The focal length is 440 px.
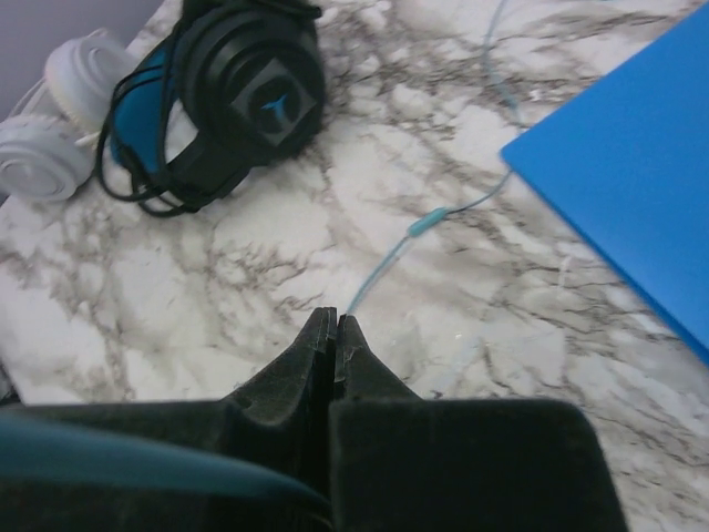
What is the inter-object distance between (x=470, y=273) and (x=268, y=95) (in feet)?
0.55

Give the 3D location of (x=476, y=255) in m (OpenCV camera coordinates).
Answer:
(0.069, -0.008, 0.251)

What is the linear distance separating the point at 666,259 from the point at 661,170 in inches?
2.03

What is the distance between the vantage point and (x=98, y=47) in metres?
0.40

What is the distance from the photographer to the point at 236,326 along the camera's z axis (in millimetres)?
299

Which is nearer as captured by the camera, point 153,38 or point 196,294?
point 196,294

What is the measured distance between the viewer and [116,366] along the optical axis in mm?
330

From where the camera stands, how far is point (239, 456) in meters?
0.05

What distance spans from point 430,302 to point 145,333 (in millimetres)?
221

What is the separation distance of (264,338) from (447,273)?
12.7 cm

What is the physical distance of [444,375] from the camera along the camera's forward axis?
23.5cm

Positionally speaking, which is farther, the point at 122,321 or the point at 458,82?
the point at 122,321

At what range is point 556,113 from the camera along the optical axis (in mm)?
260

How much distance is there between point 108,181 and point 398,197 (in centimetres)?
30.2

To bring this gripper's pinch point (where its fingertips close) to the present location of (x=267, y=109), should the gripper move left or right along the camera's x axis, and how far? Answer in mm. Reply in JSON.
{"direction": "left", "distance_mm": 53}

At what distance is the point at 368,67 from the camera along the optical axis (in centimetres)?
33.9

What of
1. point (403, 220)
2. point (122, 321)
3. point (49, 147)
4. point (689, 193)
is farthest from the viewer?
point (49, 147)

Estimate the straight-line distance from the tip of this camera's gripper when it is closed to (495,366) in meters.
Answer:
0.11

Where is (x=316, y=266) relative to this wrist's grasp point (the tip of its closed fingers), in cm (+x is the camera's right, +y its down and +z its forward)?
(-2.2, -2.1, 14.3)

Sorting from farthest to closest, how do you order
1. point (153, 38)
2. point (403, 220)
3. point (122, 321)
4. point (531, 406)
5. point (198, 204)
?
point (153, 38) → point (122, 321) → point (198, 204) → point (403, 220) → point (531, 406)

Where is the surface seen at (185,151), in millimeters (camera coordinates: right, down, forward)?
(-119, -81, 298)

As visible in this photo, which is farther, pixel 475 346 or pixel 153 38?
pixel 153 38

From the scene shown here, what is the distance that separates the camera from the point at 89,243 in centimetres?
39.8

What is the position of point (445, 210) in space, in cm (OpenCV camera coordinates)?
(5.4, -3.7, 26.9)

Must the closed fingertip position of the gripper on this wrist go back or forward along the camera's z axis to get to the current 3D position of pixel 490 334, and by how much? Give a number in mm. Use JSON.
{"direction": "forward", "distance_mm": 84}

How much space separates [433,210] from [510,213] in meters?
0.05

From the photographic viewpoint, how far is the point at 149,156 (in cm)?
31.2
